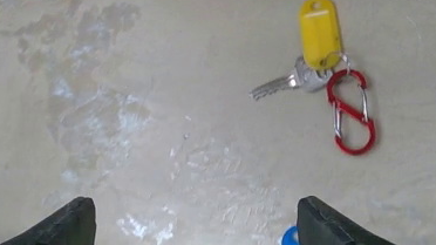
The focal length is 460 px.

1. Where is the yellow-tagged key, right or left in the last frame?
right
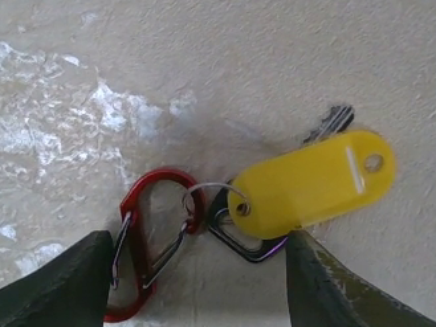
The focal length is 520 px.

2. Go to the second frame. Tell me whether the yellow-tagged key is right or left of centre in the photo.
right
